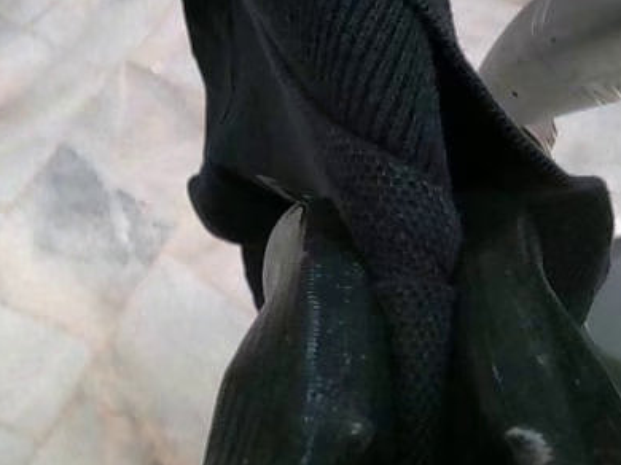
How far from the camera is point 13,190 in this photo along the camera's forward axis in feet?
3.421

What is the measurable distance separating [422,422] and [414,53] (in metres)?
0.038

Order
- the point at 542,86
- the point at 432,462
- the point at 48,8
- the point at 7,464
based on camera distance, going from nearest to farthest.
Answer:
the point at 432,462 → the point at 542,86 → the point at 7,464 → the point at 48,8

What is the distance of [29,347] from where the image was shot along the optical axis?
0.966 m

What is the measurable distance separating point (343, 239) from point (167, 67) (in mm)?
1093

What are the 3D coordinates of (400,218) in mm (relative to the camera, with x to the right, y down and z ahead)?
(9, -1, 68)

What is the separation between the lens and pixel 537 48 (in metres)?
0.433

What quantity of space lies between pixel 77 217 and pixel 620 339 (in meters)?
0.908

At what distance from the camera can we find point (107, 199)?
1.029 meters

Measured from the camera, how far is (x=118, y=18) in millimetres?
1136

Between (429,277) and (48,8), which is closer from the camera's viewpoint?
(429,277)

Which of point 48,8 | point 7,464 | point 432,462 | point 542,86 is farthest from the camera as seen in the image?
point 48,8

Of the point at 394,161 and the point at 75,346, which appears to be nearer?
the point at 394,161

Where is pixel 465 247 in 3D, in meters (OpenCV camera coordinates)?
(0.017, 0.002, 0.071)

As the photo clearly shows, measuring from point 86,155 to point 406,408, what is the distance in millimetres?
1068

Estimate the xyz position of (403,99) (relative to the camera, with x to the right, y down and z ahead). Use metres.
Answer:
(0.010, -0.014, 0.069)

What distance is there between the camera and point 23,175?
1050 mm

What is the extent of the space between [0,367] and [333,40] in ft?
3.339

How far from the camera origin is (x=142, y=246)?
1.003 m

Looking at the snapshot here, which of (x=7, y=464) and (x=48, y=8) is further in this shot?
(x=48, y=8)

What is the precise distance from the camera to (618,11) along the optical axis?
1.188 ft

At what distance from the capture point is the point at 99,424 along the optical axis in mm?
930

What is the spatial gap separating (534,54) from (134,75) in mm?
815
